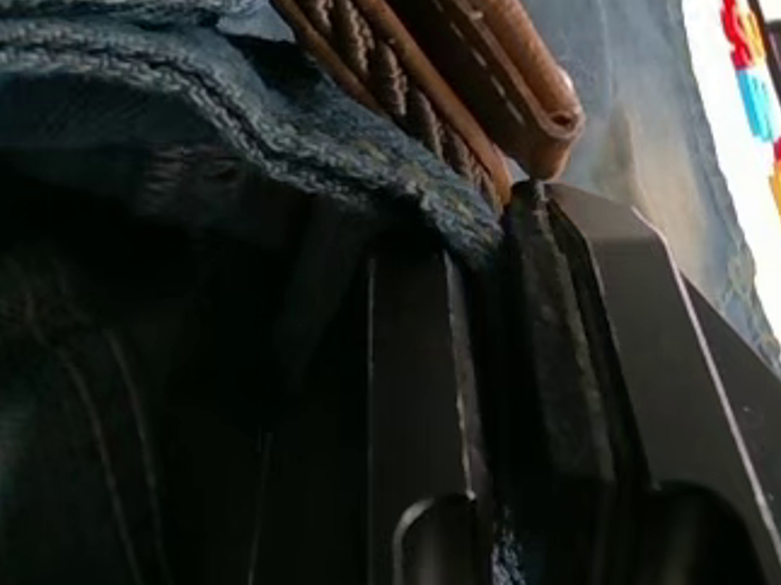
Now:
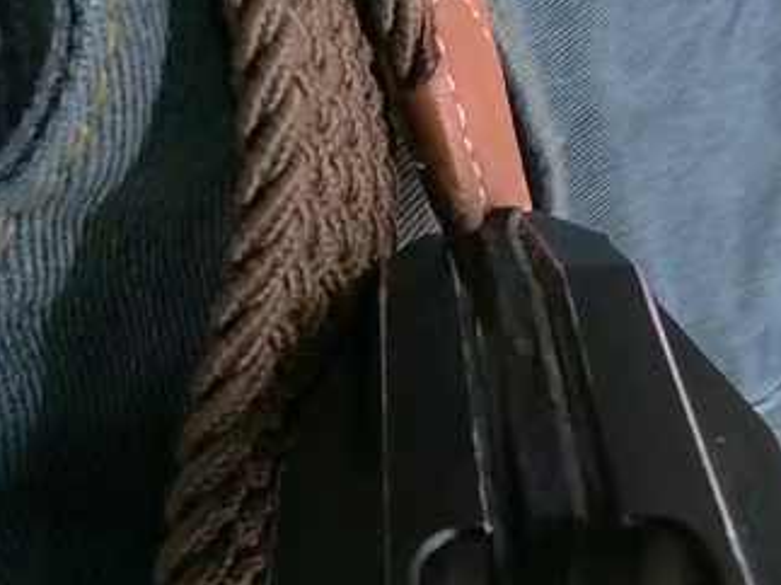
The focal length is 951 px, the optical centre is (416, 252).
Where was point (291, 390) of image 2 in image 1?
moved
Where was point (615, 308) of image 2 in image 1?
on the gripper
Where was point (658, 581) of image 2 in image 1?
on the gripper
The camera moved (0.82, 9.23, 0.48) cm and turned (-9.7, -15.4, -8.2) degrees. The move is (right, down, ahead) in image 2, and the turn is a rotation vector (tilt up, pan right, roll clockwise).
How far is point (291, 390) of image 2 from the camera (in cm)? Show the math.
Match in image 1: it moved, so can't triangulate
Estimated depth: about 7.7 cm
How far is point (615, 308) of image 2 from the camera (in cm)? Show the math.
Match in image 1: it moves with the camera, so can't triangulate
Estimated depth: about 7.2 cm
